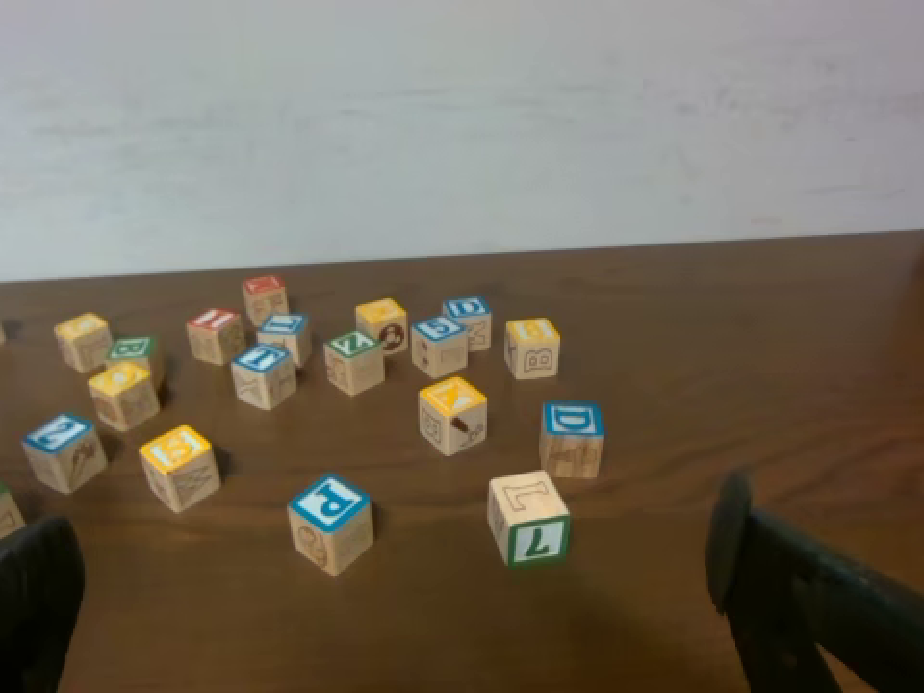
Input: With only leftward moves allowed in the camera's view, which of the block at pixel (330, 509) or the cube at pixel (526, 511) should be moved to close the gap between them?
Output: the cube
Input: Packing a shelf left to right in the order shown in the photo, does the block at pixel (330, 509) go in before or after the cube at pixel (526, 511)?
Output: before
